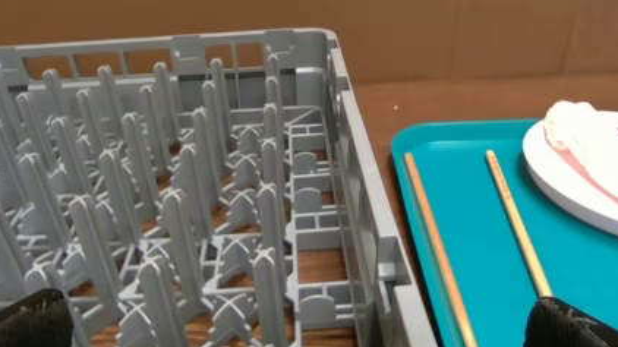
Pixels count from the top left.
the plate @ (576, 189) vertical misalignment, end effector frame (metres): 0.115 down
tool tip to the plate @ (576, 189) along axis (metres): 0.239
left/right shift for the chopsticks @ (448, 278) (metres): 0.100 right
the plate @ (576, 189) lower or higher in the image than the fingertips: higher
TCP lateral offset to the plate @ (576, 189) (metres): 0.211 right
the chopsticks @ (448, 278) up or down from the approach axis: down
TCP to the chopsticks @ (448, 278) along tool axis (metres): 0.177
